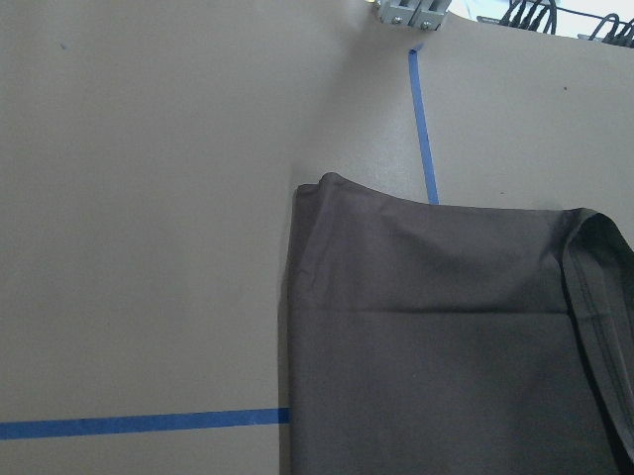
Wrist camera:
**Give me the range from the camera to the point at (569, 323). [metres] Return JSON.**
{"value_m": 0.401}

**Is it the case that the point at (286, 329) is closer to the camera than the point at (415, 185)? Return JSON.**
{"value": true}

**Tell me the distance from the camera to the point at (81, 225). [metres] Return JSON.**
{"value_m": 0.336}

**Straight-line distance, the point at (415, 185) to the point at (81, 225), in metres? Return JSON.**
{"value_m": 0.276}

